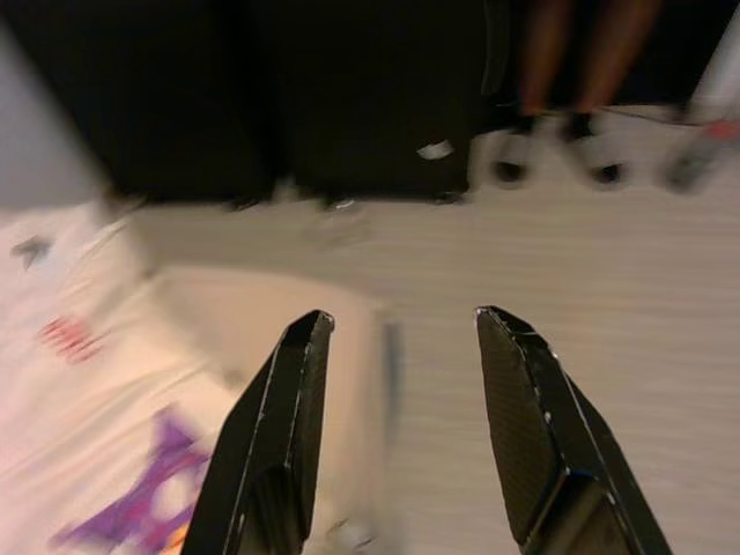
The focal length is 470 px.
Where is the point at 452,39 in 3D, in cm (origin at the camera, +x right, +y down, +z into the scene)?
(14.5, -44.1, 87.6)

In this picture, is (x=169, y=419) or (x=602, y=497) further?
(x=169, y=419)

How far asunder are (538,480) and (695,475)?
93.6 centimetres

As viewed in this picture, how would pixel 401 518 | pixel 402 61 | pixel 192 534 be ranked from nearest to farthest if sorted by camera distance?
pixel 192 534 → pixel 401 518 → pixel 402 61

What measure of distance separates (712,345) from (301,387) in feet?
3.431

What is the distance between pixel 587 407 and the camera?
0.246 feet

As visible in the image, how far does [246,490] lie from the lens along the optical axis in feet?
0.214

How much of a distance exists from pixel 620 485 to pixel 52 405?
18.57 inches

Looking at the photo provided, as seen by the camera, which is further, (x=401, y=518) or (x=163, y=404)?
(x=401, y=518)

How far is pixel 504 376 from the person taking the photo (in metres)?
0.093

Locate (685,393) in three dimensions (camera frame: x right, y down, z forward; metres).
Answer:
(0.560, 0.207, 0.856)

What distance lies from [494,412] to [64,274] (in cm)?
54.1

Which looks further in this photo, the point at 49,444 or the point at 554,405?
the point at 49,444

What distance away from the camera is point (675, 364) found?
0.882 meters

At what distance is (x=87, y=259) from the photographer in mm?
529

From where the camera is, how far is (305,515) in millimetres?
80

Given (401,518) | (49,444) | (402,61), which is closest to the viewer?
(49,444)

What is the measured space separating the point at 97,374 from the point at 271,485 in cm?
43.9

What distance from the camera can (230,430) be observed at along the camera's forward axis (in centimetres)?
7.4

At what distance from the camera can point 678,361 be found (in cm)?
88.4

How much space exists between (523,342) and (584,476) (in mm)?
27

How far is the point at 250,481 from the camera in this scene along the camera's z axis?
0.218ft

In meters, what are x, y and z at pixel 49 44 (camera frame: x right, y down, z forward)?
(-0.633, -0.457, 0.929)
